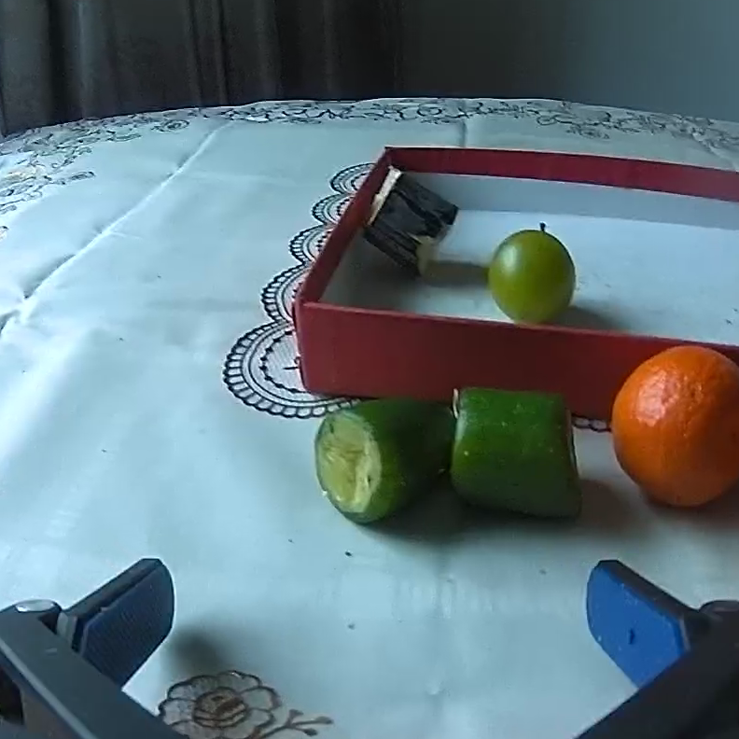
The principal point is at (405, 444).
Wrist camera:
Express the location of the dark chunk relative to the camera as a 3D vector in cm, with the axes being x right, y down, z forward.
[1.1, -7.2, 27.8]

